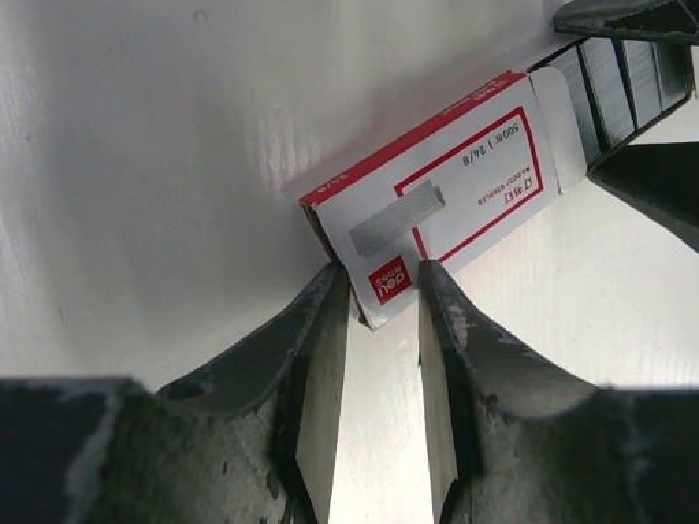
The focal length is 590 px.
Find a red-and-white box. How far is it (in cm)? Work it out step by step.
Location: (439, 193)
Opposite edges: (419, 125), (492, 243)
Size in pixels = sqrt((492 - 419)^2 + (243 - 125)^2) = 139 px
Actual size: about 3.7 cm
Depth = focal length * actual size / size in pixels = 590 * 3.7 / 139 = 15.7 cm
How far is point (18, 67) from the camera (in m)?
0.106
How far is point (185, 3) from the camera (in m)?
0.117
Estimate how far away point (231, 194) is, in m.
0.131
